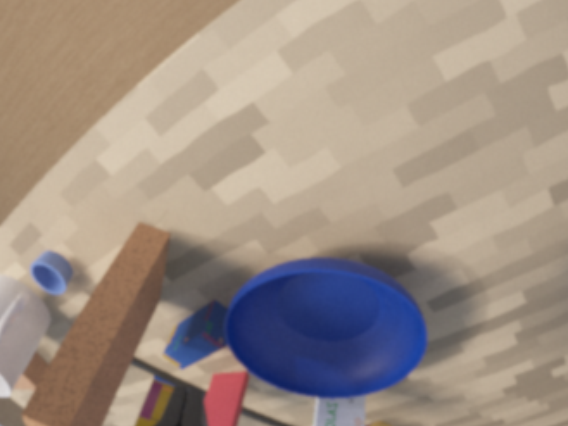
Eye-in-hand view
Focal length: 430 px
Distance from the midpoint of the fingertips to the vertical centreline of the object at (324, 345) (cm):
10 cm
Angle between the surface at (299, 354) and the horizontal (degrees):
35 deg
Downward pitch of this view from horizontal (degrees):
55 deg
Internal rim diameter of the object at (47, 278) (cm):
3 cm
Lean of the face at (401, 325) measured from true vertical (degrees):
52 deg
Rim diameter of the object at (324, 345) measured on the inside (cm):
13 cm
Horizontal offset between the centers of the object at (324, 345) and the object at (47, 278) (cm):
23 cm
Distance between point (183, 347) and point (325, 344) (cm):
11 cm
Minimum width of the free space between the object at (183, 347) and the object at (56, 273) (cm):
10 cm
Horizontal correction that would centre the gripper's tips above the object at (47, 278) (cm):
20 cm
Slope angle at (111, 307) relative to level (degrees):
90 deg
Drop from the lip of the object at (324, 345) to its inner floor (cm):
3 cm
